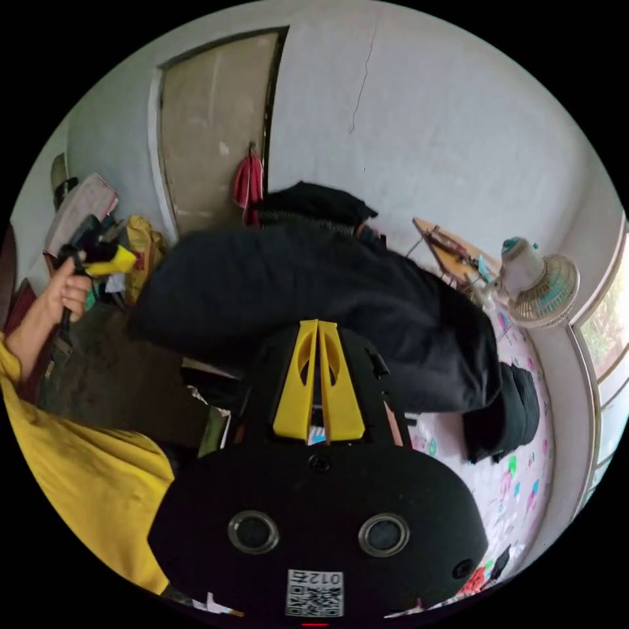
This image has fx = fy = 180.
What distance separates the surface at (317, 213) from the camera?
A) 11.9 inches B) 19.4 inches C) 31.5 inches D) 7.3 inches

B)

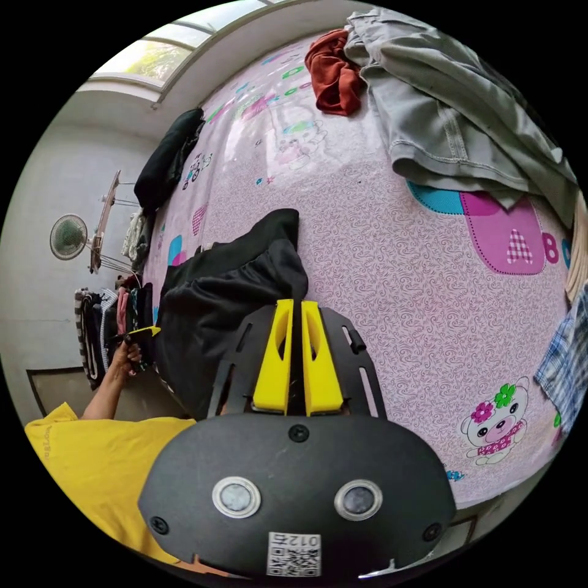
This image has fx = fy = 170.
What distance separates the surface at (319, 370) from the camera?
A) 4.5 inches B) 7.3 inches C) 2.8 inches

C)

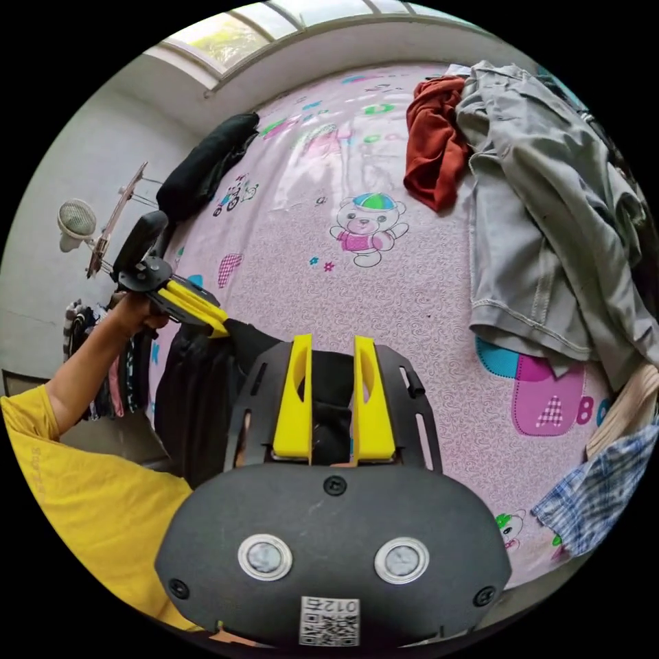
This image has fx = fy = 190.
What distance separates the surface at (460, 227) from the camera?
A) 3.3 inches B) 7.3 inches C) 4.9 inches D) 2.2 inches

B)

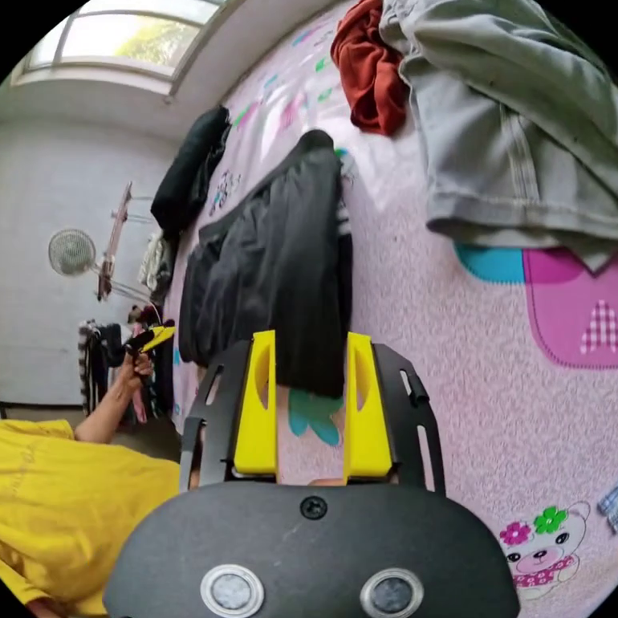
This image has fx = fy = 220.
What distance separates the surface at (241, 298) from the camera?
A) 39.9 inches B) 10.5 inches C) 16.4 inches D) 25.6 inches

B)

